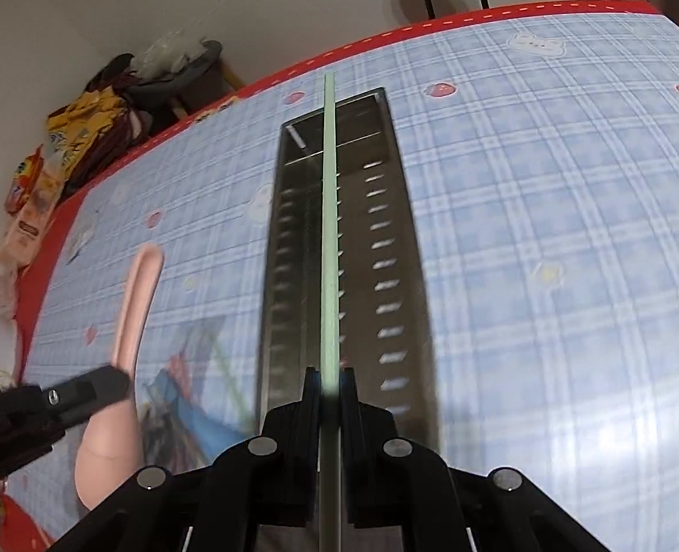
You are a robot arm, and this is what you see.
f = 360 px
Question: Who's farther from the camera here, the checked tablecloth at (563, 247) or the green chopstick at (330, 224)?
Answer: the checked tablecloth

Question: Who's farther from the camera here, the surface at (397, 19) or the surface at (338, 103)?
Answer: the surface at (397, 19)

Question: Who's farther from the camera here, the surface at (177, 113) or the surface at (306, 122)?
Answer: the surface at (177, 113)

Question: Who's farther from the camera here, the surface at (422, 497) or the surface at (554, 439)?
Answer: the surface at (554, 439)

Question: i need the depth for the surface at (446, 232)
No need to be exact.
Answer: 23cm

